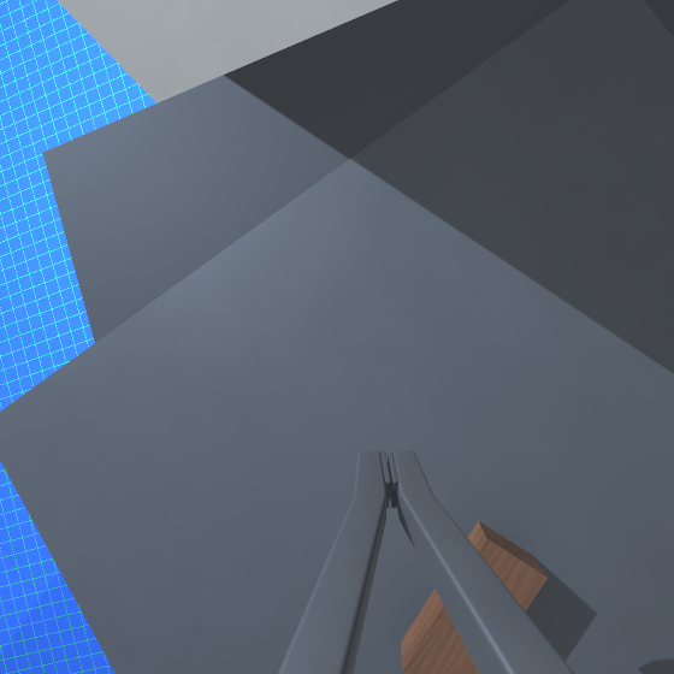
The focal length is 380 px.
### how much to nudge the hand left or right for the block
[1] 3 centimetres left
[2] 3 centimetres right
[2]

### Is the spot at pixel (x=68, y=234) inside 10 centimetres of the manipulator's finger tips?
[1] Yes
[2] No
[2]

### Starting from the current fingertip position, how should the arm move in the gripper frame to reach the spot at pixel (x=562, y=22)?
[1] 10 centimetres left, then 17 centimetres up, then 14 centimetres forward
[2] 10 centimetres right, then 17 centimetres down, then 14 centimetres forward
[3] 10 centimetres left, then 17 centimetres down, then 14 centimetres forward
[4] 10 centimetres right, then 17 centimetres up, then 14 centimetres forward
[4]

### What is the distance between the camera and the block?
[1] 9 centimetres
[2] 4 centimetres
[3] 19 centimetres
[3]

